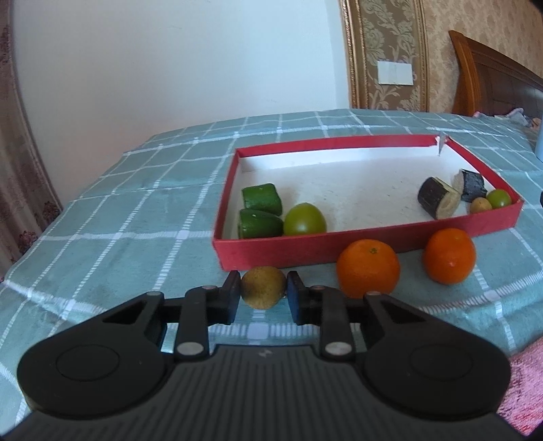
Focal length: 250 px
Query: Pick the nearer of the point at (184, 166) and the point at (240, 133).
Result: The point at (184, 166)
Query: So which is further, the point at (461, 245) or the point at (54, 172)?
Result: The point at (54, 172)
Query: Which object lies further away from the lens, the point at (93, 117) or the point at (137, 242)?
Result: The point at (93, 117)
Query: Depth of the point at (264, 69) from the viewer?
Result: ~760mm
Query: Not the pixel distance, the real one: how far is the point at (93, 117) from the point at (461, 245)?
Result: ~1010mm
